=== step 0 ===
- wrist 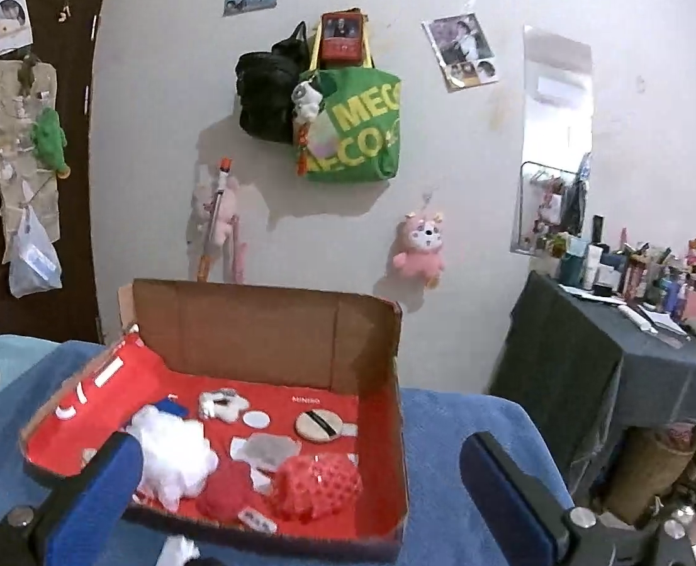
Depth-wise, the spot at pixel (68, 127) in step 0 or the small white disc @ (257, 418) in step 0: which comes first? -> Between the small white disc @ (257, 418) in step 0 and the spot at pixel (68, 127) in step 0, the nearer to the camera turns out to be the small white disc @ (257, 418) in step 0.
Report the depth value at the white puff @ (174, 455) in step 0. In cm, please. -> The white puff @ (174, 455) in step 0 lies at roughly 27.2cm from the camera.
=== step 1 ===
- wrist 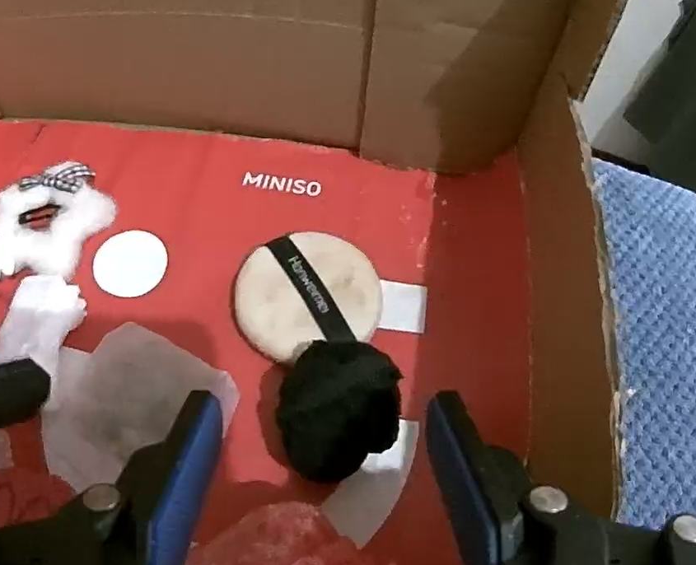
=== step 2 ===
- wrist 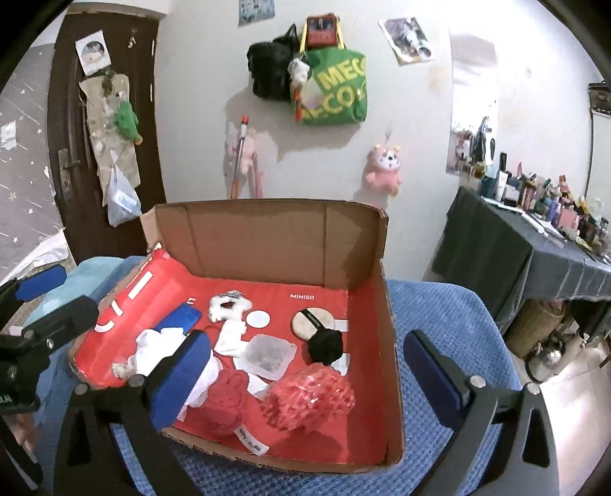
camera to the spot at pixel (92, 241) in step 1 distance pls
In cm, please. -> Measured from the camera, the spot at pixel (92, 241) in step 1 is 19.6cm away.
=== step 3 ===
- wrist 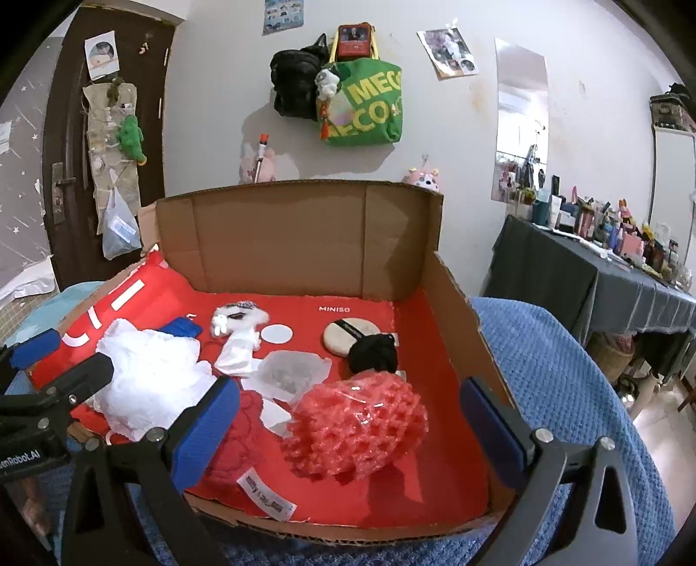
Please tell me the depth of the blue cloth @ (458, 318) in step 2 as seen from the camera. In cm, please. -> The distance from the camera to the blue cloth @ (458, 318) in step 2 comes out to 29.7cm.
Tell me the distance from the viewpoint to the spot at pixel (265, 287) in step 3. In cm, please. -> The photo places the spot at pixel (265, 287) in step 3 at a depth of 32.3cm.
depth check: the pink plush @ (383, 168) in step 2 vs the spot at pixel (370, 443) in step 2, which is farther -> Comparing the spot at pixel (370, 443) in step 2 and the pink plush @ (383, 168) in step 2, the more distant object is the pink plush @ (383, 168) in step 2.
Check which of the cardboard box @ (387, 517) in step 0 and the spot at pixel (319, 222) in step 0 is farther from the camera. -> Of the cardboard box @ (387, 517) in step 0 and the spot at pixel (319, 222) in step 0, the one with the larger depth is the spot at pixel (319, 222) in step 0.
